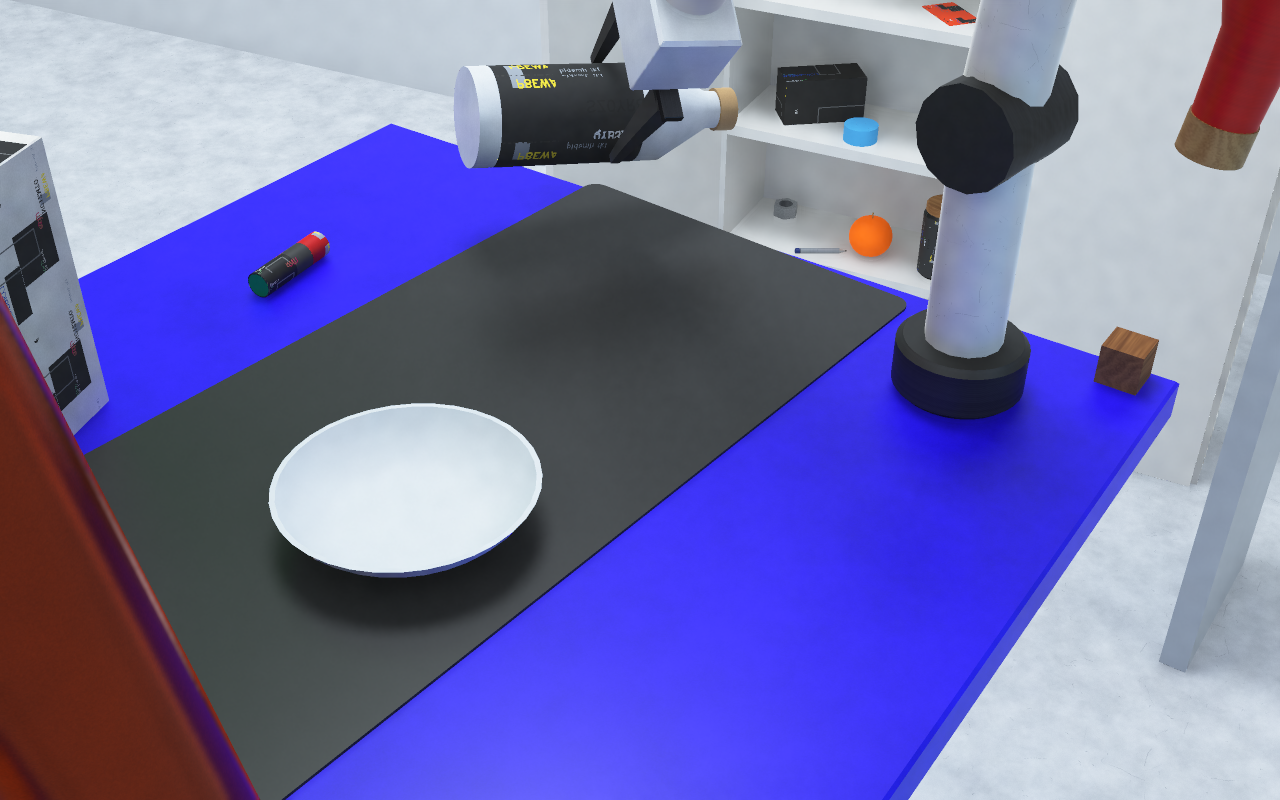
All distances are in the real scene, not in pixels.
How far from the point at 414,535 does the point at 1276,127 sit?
159.3cm

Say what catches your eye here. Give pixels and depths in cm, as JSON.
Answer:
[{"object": "block", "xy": [1126, 360], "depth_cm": 86.3}, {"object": "battery", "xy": [288, 264], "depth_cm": 96.7}]

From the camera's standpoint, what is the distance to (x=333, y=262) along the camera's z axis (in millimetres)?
1000

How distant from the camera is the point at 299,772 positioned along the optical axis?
0.63 metres

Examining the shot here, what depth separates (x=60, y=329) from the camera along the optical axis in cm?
80.6

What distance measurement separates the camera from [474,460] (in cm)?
79.7

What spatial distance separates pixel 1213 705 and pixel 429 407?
1.46 m

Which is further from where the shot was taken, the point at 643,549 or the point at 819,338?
the point at 819,338

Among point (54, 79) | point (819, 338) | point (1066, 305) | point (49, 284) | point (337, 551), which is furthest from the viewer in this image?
point (54, 79)

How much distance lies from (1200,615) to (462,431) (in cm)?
139.7

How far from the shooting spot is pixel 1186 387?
219.7 cm

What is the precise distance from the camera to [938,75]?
2325 mm

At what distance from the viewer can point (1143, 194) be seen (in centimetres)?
207.0

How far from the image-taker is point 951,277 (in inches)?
32.18

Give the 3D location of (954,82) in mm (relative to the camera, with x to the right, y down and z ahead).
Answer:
(164, -166, 755)

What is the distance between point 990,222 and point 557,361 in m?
0.28

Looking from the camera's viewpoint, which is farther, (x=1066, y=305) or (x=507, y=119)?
(x=1066, y=305)

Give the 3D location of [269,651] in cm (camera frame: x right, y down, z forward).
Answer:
(-17.7, 12.0, 69.1)
